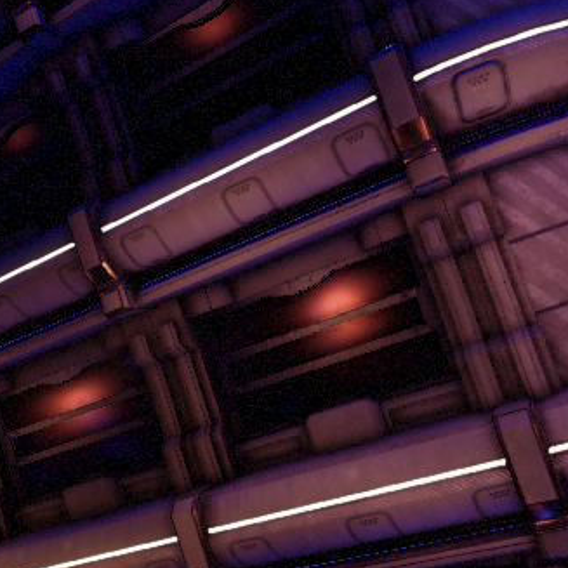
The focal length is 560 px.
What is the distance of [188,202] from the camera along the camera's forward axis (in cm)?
798

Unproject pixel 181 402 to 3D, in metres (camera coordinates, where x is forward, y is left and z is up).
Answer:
(9.23, 1.65, -1.95)

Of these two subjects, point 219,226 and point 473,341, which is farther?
point 219,226

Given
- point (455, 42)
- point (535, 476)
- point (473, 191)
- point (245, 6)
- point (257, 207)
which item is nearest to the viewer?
point (535, 476)

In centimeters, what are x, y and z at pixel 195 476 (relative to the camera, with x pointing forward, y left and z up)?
(897, 139, -310)

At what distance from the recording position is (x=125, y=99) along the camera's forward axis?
9.83 meters

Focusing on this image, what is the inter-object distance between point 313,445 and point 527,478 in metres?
3.19

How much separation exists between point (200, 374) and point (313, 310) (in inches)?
84.1

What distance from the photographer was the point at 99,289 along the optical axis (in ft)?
28.7

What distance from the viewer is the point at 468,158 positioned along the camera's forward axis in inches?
268

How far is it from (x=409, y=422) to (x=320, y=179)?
3643 millimetres

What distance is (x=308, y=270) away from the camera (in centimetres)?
851

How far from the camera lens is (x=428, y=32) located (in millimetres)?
7398

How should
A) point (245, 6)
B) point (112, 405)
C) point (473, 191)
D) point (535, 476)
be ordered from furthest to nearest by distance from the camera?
1. point (112, 405)
2. point (245, 6)
3. point (473, 191)
4. point (535, 476)

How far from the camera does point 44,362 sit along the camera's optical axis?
10.6 meters

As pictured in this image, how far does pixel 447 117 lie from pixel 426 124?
11.9 inches

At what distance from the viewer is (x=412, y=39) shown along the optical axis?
736cm

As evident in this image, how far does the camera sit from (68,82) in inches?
387

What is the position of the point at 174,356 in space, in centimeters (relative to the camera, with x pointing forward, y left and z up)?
(914, 174, -119)

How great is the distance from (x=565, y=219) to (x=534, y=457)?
10.4ft

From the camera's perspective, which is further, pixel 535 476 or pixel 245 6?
pixel 245 6

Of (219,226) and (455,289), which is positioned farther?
(219,226)

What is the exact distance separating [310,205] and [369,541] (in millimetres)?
4602
